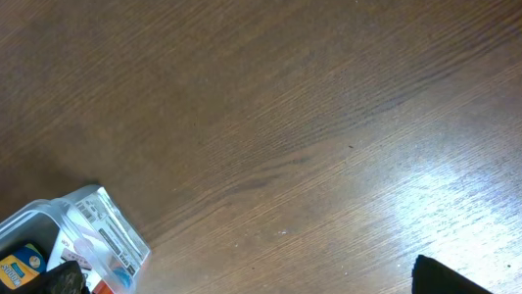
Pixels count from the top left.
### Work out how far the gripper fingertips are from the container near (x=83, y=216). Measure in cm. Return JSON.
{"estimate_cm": 24.7}

